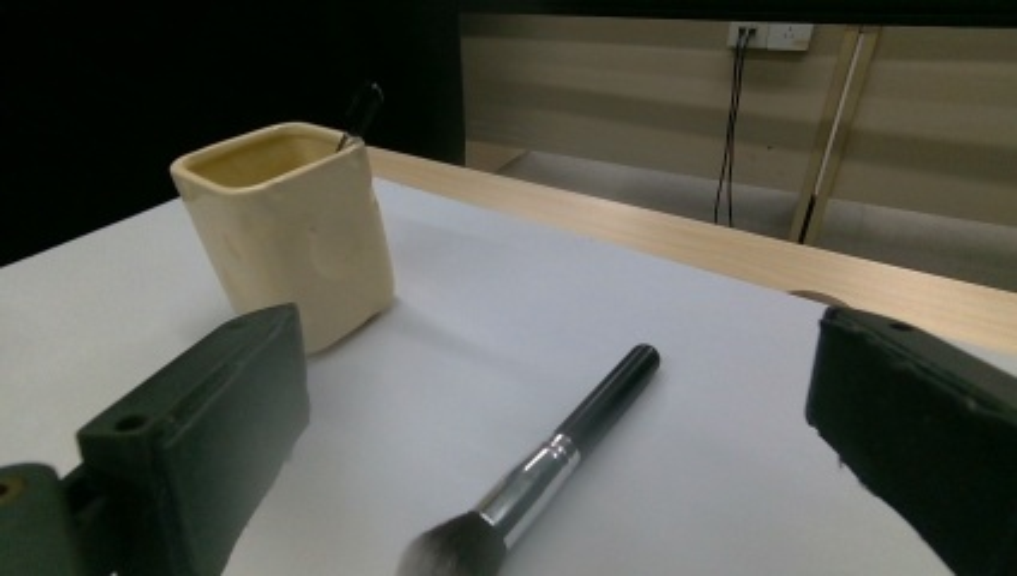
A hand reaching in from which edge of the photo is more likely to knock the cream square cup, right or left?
Left

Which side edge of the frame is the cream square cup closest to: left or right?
Left

